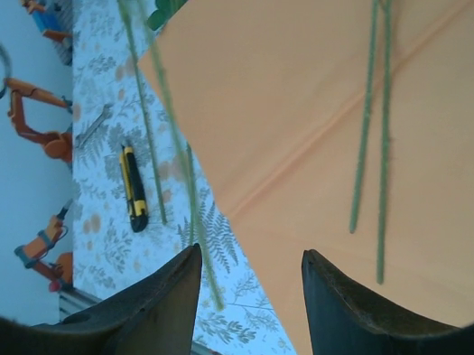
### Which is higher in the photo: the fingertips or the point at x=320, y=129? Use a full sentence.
The point at x=320, y=129 is higher in the photo.

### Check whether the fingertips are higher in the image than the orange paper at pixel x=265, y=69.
No.

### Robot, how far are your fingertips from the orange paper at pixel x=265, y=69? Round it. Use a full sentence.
From the fingertips, the distance to the orange paper at pixel x=265, y=69 comes to 13 inches.

